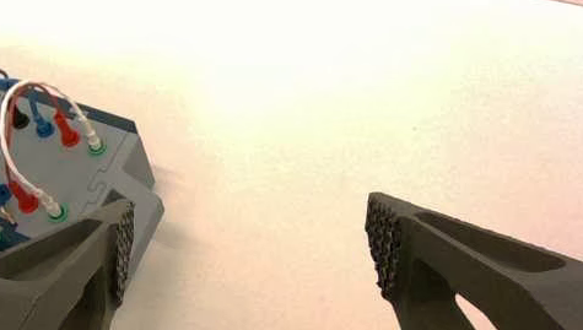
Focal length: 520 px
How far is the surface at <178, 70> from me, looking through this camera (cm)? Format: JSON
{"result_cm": 51.6}
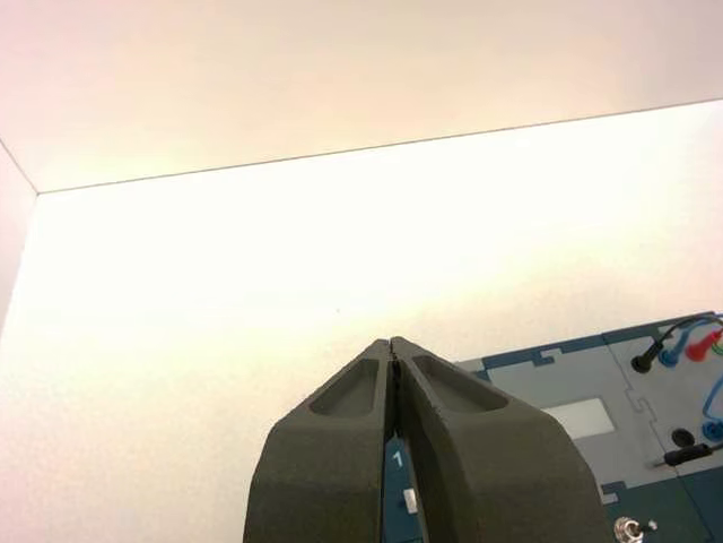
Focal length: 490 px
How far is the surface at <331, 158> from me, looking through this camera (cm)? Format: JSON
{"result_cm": 63.3}
